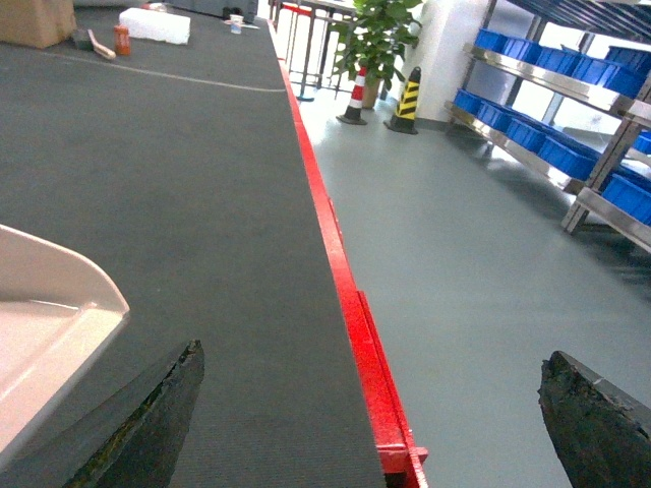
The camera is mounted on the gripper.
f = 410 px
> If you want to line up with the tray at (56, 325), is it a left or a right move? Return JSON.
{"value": "left"}
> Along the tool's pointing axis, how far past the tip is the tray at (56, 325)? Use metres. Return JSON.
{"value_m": 0.094}
